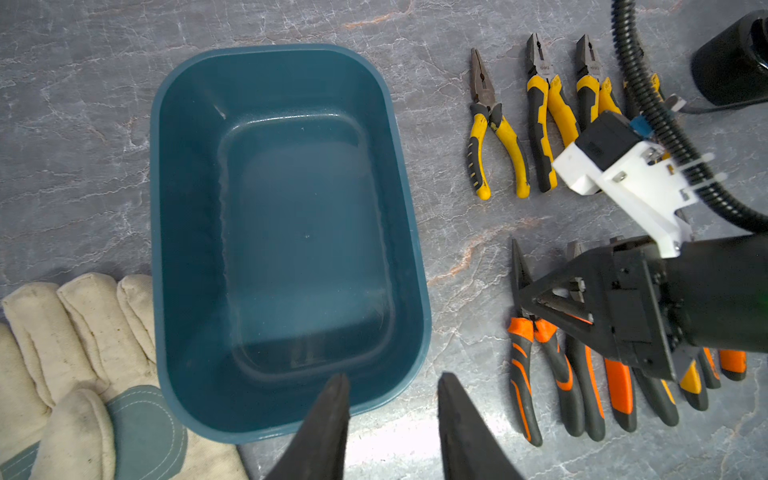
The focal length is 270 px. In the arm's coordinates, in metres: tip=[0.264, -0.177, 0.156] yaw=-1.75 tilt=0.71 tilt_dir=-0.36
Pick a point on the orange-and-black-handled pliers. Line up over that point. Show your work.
Orange-and-black-handled pliers: at (529, 327)
Going straight down, the gripper lands at: (362, 339)
Error right in the image ~ 0.146 m
Error up in the image ~ 0.008 m
Image right, in the arm's axes = (cos(yaw), sin(yaw)) = (cos(-1.75), sin(-1.75)) = (-0.178, -0.984)
Image up, in the arm's axes = (-sin(yaw), cos(yaw)) = (0.984, -0.178)
Move = error right * image right + error up * image up = 0.146 * (-0.178, -0.984) + 0.008 * (0.984, -0.178) = (-0.018, -0.145) m
Goal = tip + move = (0.264, -0.177) + (-0.018, -0.145) = (0.246, -0.322) m
Distance to move = sqrt((-0.018)**2 + (-0.145)**2) = 0.146 m
Lined up to begin with (within 0.02 m)? 0.146 >= 0.02, so no
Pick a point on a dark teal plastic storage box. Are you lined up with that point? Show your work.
Dark teal plastic storage box: at (292, 299)
Going straight down, the gripper lands at: (362, 339)
Error right in the image ~ -0.059 m
Error up in the image ~ 0.031 m
Image right, in the arm's axes = (cos(yaw), sin(yaw)) = (cos(-1.75), sin(-1.75)) = (-0.178, -0.984)
Image up, in the arm's axes = (-sin(yaw), cos(yaw)) = (0.984, -0.178)
Move = error right * image right + error up * image up = -0.059 * (-0.178, -0.984) + 0.031 * (0.984, -0.178) = (0.041, 0.053) m
Goal = tip + move = (0.264, -0.177) + (0.041, 0.053) = (0.305, -0.124) m
Distance to move = sqrt(0.041**2 + 0.053**2) = 0.067 m
Lined up (within 0.02 m)? 0.067 >= 0.02, so no
